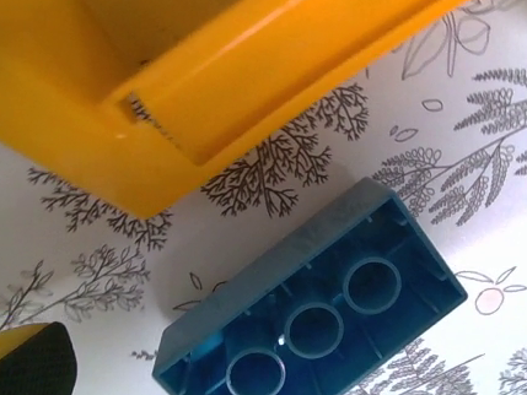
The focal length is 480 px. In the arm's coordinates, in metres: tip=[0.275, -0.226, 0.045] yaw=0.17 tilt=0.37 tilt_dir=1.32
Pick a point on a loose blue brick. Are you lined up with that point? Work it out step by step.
Loose blue brick: pixel (307, 334)
Spot straight below the gripper: (293, 319)
Error right in the picture ≈ 0.003 m
Error up in the picture ≈ -0.006 m
Picture right, in the arm's axes = (cos(yaw), sin(yaw)) = (cos(0.17), sin(0.17)) = (0.986, 0.169)
Picture up, in the arm's axes = (-sin(yaw), cos(yaw)) = (-0.169, 0.986)
Move = error right × picture right + error up × picture up = 0.003 × (0.986, 0.169) + (-0.006) × (-0.169, 0.986) = (0.004, -0.005) m
New position = tip + move = (0.275, -0.226) + (0.004, -0.005) = (0.279, -0.231) m
Length of the move = √(0.004² + (-0.005)²) = 0.006 m
Lined up (within 0.02 m)? 0.006 < 0.02, so yes
